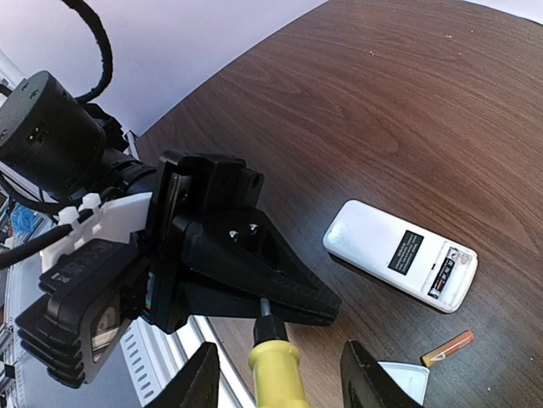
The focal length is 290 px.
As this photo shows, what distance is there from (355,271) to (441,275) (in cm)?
7.6

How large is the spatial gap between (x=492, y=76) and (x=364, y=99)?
19.0cm

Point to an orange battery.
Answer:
[447, 347]

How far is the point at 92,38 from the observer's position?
1.384ft

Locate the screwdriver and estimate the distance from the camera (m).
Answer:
(276, 367), 0.081 m

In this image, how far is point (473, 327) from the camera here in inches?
6.86

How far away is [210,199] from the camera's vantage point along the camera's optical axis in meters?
0.15

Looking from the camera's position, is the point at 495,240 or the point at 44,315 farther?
the point at 495,240

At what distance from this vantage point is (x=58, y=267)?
69 mm

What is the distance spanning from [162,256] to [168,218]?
19 mm

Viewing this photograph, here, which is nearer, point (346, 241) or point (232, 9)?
point (346, 241)

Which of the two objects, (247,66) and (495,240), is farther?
(247,66)

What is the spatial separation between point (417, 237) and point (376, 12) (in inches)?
19.66

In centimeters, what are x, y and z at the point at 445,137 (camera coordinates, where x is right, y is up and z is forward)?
(18.7, 7.1, 27.3)

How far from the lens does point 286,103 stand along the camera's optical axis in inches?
16.07

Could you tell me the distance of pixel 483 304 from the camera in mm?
180

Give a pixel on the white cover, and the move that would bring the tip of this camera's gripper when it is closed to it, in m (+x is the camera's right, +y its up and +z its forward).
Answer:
(405, 378), offset (0.098, -0.079, 0.083)

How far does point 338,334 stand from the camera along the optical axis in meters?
0.22

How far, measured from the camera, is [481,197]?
0.22 m

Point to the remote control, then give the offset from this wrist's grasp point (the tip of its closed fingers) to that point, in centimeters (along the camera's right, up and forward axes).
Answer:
(399,253), offset (9.9, 1.3, 12.5)

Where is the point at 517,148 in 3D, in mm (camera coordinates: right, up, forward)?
(259, 58, 228)
